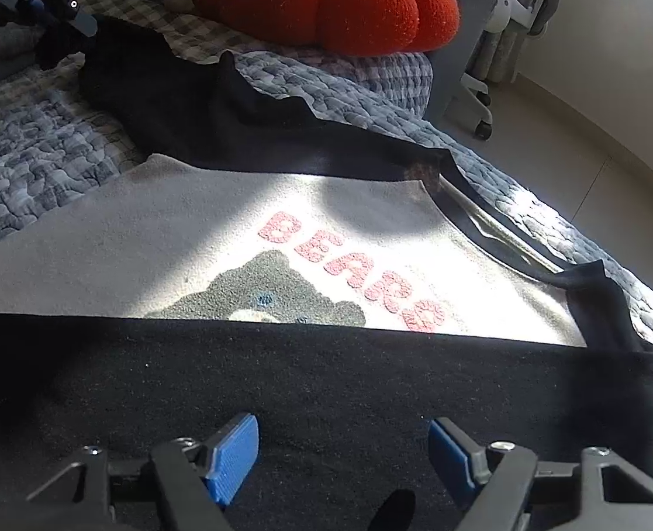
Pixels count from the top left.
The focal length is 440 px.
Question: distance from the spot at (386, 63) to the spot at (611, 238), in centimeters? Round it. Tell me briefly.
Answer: Around 106cm, point to point.

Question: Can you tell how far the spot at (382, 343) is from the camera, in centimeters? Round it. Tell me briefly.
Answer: Roughly 19cm.

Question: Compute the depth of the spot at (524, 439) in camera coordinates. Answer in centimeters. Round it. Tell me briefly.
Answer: 17cm.

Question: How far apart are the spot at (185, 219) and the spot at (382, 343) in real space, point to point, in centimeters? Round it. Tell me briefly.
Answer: Estimated: 12cm.

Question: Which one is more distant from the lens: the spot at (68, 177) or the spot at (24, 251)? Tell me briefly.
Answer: My answer is the spot at (68, 177).

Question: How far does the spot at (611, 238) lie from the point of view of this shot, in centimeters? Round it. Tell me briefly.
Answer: It's about 120cm away.

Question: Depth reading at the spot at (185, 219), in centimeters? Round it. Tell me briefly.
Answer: The camera is 23cm from the spot at (185, 219).

